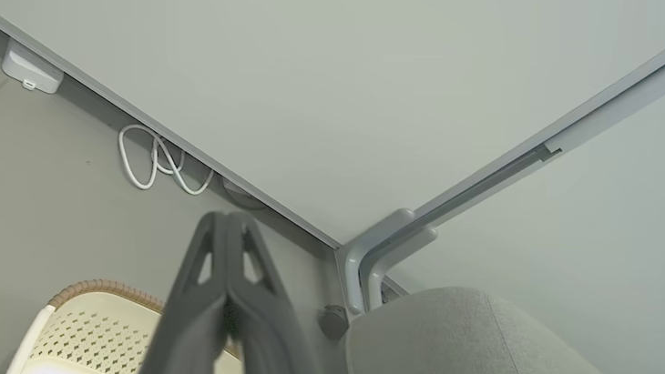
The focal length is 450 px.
> Where along the depth axis is point (285,67), counting from the camera? A rough figure will do.
about 712 millimeters
> Where along the depth axis is point (434,313), counting from the camera? A rough figure will do.
about 665 millimeters
> Where along the depth axis is point (85,142), counting from the camera? A rough figure will do.
about 689 millimeters
